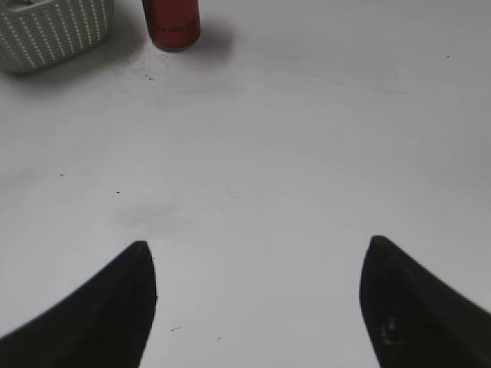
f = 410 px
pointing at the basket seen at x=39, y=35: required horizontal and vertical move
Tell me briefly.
I'd say 194 mm to the left and 42 mm up.
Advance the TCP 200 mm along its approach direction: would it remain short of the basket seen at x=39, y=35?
yep
